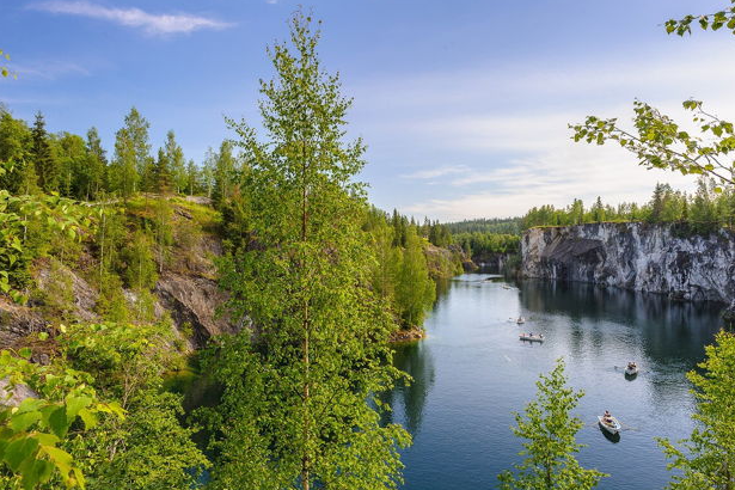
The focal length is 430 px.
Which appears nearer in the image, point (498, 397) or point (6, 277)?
point (6, 277)

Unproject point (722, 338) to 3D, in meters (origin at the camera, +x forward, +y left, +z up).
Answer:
(25.93, -21.61, -5.71)

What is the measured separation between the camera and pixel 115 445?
17.6 m

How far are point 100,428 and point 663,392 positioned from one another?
2094 inches

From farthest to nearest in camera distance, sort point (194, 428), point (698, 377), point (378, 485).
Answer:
point (698, 377) > point (194, 428) > point (378, 485)

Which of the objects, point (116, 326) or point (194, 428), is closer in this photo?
point (116, 326)

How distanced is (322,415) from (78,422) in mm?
18849

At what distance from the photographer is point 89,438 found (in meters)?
15.1

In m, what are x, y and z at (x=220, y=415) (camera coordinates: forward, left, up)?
(11.93, 4.10, -4.75)

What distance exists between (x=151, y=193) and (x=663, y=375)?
81.0m

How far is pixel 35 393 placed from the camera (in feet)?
109

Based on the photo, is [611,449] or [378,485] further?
[611,449]

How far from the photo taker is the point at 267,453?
12106 mm

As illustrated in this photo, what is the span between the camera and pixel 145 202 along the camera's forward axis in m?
70.5

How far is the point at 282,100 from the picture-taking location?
1283cm

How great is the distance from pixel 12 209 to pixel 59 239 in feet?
169

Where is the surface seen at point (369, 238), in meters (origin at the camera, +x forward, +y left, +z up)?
(13.16, -0.07, 0.20)

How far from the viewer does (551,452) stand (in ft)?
53.7

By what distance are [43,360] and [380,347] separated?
37.9 metres

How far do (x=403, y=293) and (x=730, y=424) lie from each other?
52.4 m

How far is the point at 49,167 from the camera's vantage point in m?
62.2

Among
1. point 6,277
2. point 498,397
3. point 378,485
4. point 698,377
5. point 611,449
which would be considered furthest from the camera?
point 498,397

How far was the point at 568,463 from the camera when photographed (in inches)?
634
